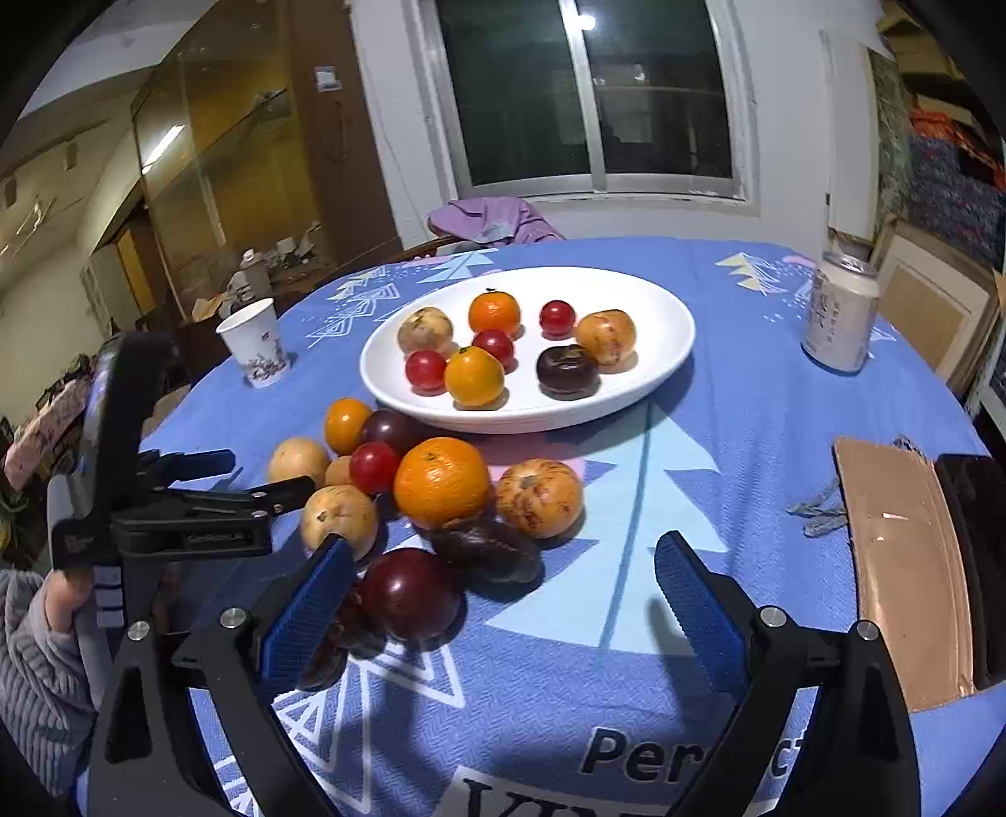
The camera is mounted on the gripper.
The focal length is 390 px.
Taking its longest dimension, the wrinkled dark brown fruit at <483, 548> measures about 4.7 cm.
